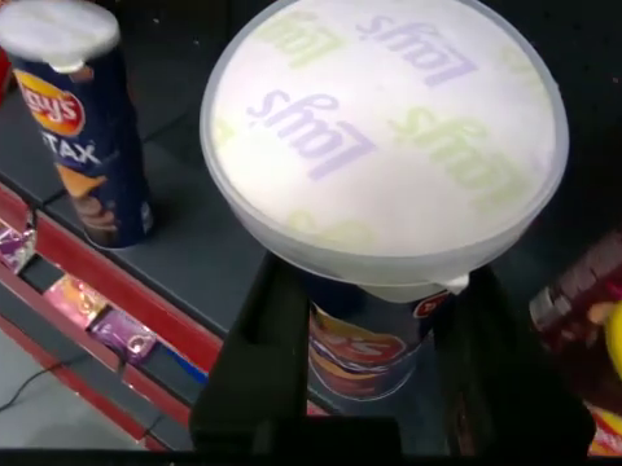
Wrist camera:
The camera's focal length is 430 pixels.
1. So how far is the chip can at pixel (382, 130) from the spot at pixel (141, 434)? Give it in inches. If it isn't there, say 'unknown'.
47.5
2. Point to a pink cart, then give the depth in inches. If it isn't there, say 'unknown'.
unknown
